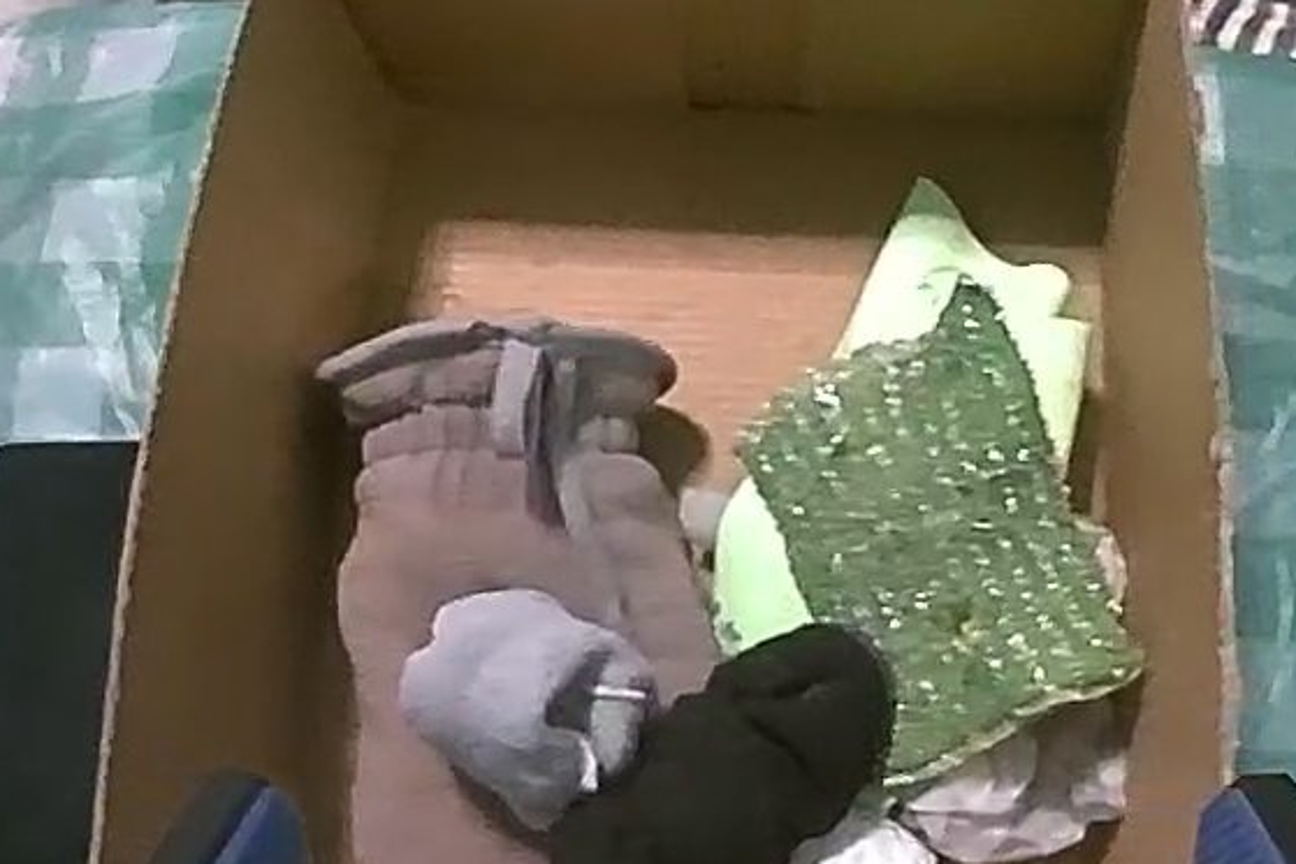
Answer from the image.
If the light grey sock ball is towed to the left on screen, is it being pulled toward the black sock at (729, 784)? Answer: no
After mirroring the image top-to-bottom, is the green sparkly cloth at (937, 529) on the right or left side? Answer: right
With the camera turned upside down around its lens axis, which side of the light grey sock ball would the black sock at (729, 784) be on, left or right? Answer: left
